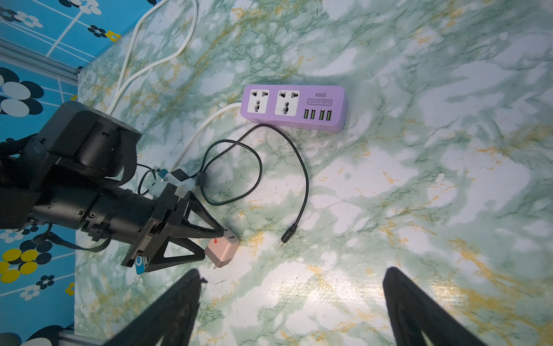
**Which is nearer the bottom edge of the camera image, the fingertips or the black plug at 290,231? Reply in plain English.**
The fingertips are nearer the bottom of the camera image than the black plug at 290,231.

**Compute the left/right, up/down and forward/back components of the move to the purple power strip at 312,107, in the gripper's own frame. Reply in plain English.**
Shift 3.0 cm to the right, 4.3 cm up and 19.4 cm forward.

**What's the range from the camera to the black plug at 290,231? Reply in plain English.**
26.6 cm.

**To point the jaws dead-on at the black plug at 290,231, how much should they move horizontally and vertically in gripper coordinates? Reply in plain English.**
The alignment correction needed for the black plug at 290,231 in the end effector's frame is 0.3 cm to the right and 10.2 cm down.

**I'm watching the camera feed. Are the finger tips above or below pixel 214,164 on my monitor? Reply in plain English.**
In the picture, the finger tips are below pixel 214,164.

